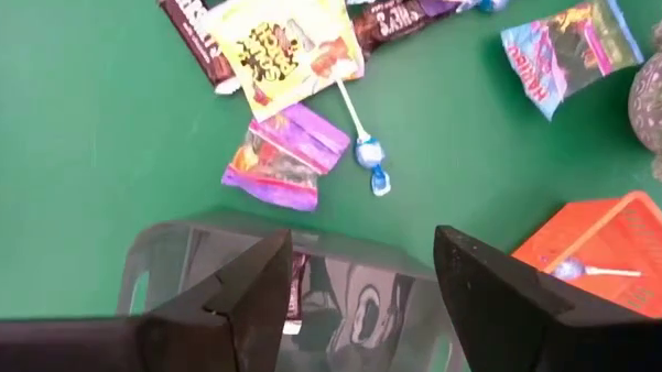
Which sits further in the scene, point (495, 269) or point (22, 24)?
point (22, 24)

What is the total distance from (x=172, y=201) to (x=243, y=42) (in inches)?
5.01

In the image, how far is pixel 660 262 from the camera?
0.257m

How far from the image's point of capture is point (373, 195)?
10.86 inches

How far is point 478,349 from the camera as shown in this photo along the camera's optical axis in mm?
82

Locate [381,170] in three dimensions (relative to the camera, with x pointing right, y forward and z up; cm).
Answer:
(3.7, 26.6, 1.2)

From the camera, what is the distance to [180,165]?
0.266m

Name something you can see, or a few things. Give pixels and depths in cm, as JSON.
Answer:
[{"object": "grey bin", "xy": [196, 255], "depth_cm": 27.1}, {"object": "purple packet", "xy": [282, 155], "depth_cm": 25.6}, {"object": "yellow packet", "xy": [284, 41], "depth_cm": 24.3}, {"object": "blue lollipop", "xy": [368, 152], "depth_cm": 25.6}, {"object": "orange tray", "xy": [604, 250], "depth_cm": 28.8}]

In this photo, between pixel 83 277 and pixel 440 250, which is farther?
pixel 83 277

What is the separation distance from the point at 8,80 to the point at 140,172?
0.111 metres

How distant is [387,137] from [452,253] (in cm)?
18.7

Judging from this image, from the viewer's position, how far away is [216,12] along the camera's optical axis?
23.9 centimetres

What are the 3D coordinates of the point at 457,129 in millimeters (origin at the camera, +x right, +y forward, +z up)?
(96, 274, 43)

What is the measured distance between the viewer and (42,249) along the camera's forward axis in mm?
266

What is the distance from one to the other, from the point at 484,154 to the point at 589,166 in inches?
3.40

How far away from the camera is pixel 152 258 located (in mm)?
211

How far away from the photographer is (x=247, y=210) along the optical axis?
0.894 ft
